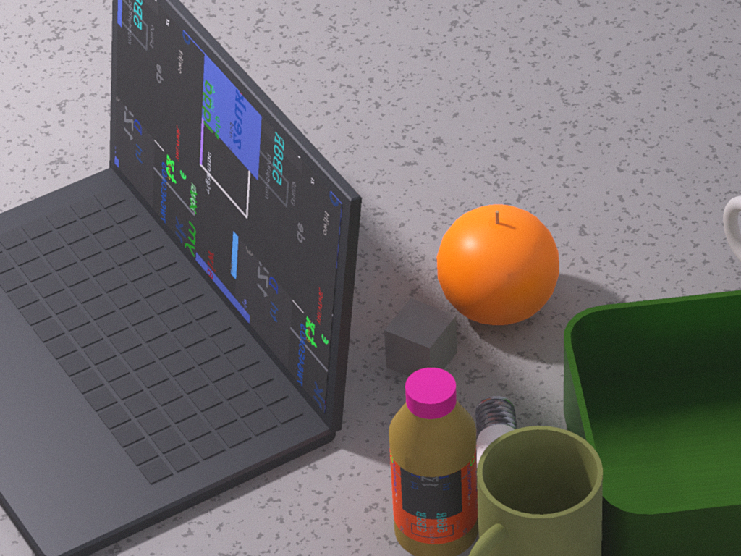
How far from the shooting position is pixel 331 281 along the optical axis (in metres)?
1.797

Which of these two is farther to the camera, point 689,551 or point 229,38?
point 229,38

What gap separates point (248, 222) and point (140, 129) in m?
0.151

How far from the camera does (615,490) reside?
1.826m

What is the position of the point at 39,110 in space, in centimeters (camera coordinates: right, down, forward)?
(-24.1, -12.2, 212.3)

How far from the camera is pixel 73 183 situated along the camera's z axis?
204.5cm

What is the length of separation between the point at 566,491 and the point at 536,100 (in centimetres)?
43.0

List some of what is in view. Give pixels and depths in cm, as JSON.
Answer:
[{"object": "laptop", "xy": [171, 300], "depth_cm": 195.3}, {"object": "block", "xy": [420, 338], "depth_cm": 188.6}]

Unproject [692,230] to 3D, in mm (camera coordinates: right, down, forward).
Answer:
(221, -33, 2000)

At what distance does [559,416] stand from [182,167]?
303 millimetres

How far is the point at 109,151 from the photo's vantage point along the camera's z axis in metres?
2.049

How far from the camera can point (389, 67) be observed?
2.141 m

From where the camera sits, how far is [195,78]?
188.5cm

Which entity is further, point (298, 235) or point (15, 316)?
point (15, 316)

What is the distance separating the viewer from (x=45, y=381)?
6.246 feet

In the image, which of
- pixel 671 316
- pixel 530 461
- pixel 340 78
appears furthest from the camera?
pixel 340 78

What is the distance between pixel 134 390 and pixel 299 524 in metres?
0.154

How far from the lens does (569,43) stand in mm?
2153
